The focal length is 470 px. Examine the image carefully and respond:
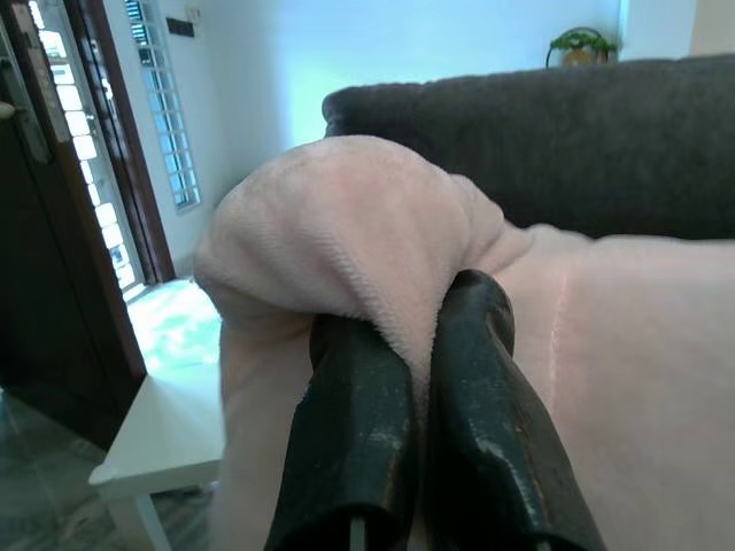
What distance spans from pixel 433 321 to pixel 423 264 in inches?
0.40

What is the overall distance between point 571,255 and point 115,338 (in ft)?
3.655

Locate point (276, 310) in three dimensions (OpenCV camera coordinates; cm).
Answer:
(-1.9, 0.8, 9.0)

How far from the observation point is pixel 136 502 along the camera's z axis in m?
0.823

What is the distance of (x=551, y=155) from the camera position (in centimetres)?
49.2

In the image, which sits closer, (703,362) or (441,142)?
(703,362)

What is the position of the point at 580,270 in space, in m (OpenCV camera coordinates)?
(0.052, 0.000, 0.116)

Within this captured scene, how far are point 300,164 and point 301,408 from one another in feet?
0.136

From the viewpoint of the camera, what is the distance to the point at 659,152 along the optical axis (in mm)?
474

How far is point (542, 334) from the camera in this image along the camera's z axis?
0.341 ft

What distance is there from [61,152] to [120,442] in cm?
56.1

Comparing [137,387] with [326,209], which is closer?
[326,209]

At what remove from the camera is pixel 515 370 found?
0.062 m

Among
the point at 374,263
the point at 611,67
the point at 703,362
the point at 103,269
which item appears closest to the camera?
the point at 374,263

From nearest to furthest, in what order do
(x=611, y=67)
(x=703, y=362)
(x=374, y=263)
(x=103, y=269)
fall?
(x=374, y=263) < (x=703, y=362) < (x=611, y=67) < (x=103, y=269)

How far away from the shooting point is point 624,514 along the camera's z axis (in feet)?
0.265

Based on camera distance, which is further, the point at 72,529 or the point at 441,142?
the point at 72,529

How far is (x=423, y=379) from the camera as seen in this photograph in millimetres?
64

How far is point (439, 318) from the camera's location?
0.233ft

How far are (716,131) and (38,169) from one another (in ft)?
3.729

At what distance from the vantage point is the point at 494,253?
0.113 m

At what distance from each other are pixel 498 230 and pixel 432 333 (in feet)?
0.188

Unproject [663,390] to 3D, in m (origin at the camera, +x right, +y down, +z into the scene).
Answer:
(0.057, 0.024, 0.092)
